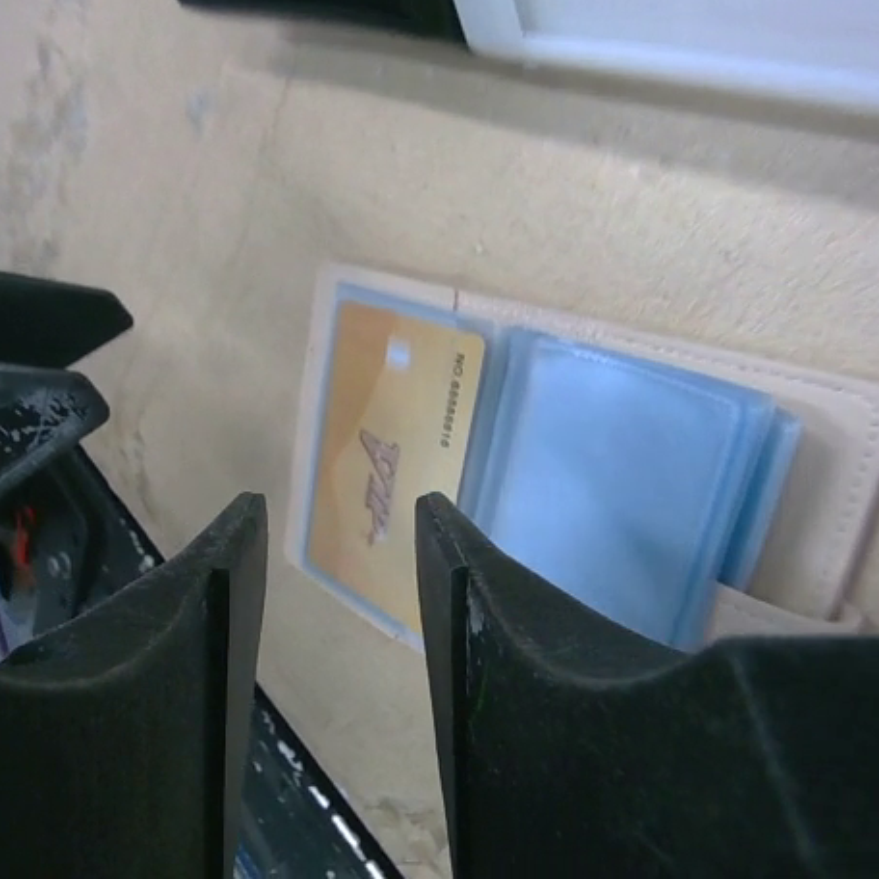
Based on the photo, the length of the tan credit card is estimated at 88 mm.
